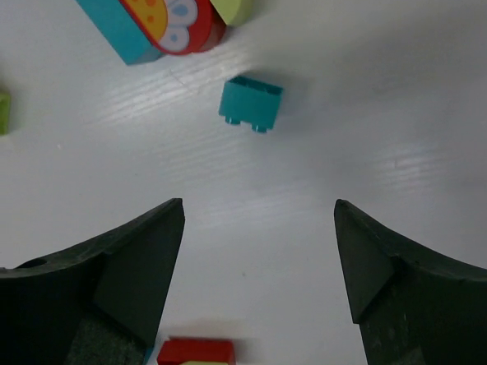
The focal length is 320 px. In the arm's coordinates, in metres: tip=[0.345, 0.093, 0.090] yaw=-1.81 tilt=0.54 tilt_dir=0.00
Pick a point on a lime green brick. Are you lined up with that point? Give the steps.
Lime green brick: at (4, 98)
Spot straight below the gripper: (277, 157)
Offset right in the image ≈ -0.187 m
Offset up in the image ≈ 0.037 m
Image right, in the arm's axes = (cos(yaw), sin(yaw)) = (cos(-1.81), sin(-1.81)) = (-0.237, -0.972)
Image up, in the arm's axes = (-sin(yaw), cos(yaw)) = (0.972, -0.237)
Move = offset right × image right + offset up × image up = -0.187 × (-0.237, -0.972) + 0.037 × (0.972, -0.237) = (0.080, 0.173) m
Target = tip + move = (0.345, 0.093) + (0.080, 0.173) = (0.425, 0.266) m
Length of the move = √(0.080² + 0.173²) = 0.191 m
Lined up (within 0.02 m)? 0.191 ≥ 0.02, so no
